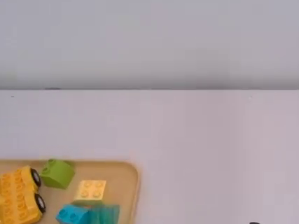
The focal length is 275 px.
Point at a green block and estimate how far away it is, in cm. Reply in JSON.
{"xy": [57, 173], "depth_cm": 39.3}
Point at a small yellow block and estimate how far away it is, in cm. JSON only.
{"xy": [90, 192], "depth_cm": 37.2}
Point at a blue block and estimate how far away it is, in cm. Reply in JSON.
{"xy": [72, 218], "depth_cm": 33.8}
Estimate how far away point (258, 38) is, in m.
0.503
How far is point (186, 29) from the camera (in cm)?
49.3
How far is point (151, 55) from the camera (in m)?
0.531
